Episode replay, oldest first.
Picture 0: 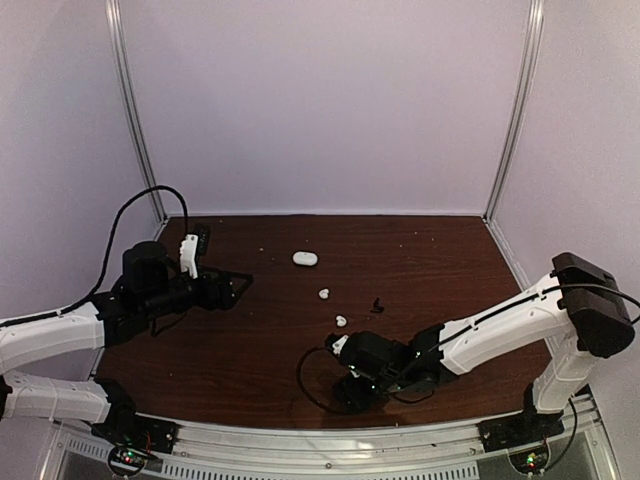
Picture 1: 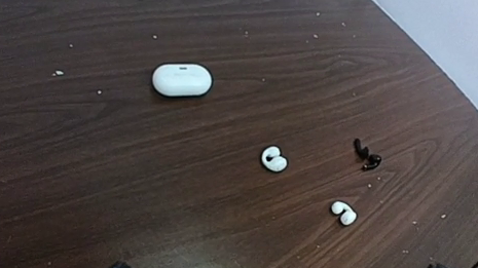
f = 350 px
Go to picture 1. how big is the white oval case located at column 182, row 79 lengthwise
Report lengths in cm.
6.8
